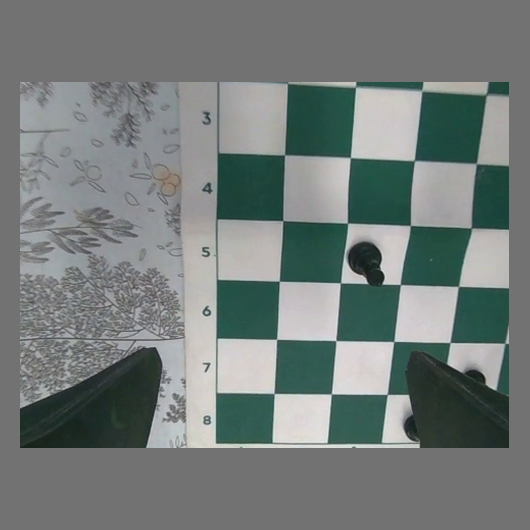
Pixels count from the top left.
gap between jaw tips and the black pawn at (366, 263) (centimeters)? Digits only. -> 11.5
